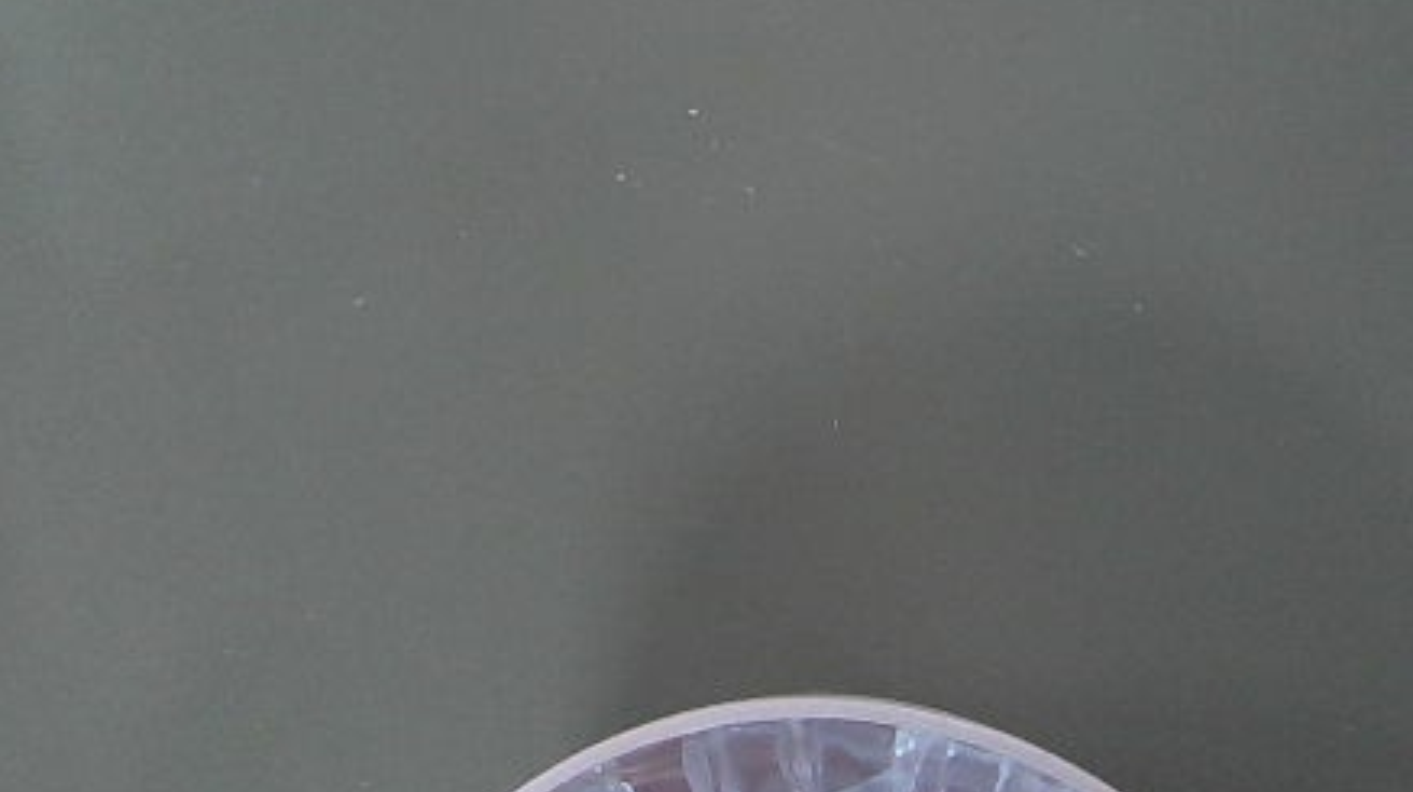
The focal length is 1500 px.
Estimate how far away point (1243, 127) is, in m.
0.367
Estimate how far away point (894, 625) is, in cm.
36.6
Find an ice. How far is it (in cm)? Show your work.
Position in the image: (751, 780)
Edge pixels: (692, 791), (803, 771)
Size in the image = √((803 − 692)² + (791 − 771)²) = 113 px
Physical size ≈ 2.3 cm
Distance from the camera = focal length × physical size ÷ size in the image = 1500 × 2.3 ÷ 113 = 30.5 cm
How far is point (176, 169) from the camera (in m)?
0.390
